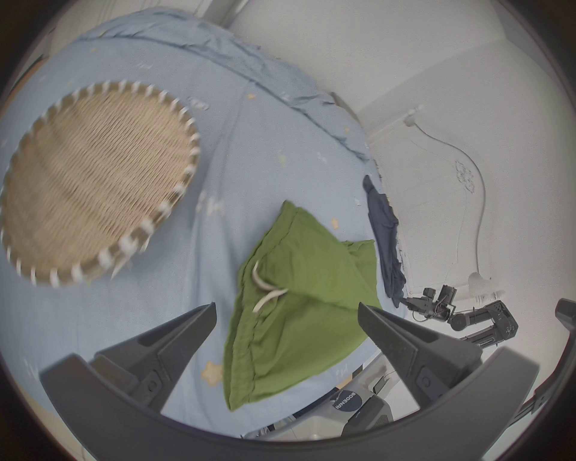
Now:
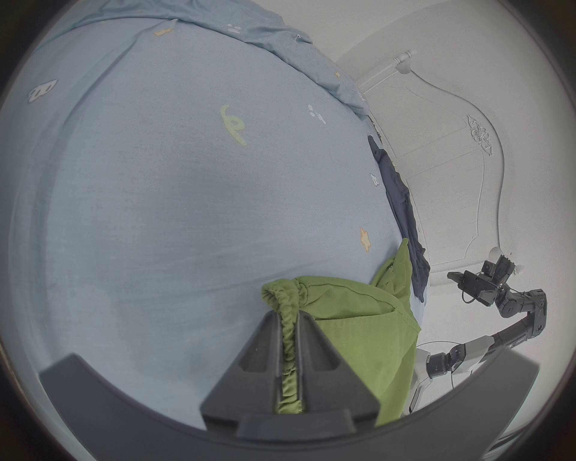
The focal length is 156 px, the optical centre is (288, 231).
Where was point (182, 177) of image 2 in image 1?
[267, 171]
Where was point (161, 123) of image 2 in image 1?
[261, 153]
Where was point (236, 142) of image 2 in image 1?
[283, 166]
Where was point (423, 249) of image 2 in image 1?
[399, 264]
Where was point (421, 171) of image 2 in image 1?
[411, 206]
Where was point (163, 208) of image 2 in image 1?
[262, 177]
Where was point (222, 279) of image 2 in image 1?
[273, 200]
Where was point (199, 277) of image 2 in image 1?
[268, 196]
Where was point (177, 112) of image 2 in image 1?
[265, 150]
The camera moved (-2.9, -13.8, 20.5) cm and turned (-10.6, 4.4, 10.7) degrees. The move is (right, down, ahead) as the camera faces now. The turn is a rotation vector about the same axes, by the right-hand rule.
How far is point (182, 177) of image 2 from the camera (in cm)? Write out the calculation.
In image 1: (267, 171)
Lens distortion: too large to triangulate
Depth by eye: about 8.4 cm
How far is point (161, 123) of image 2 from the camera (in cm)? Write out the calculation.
In image 1: (261, 153)
Lens distortion: too large to triangulate
Depth by eye: about 7.9 cm
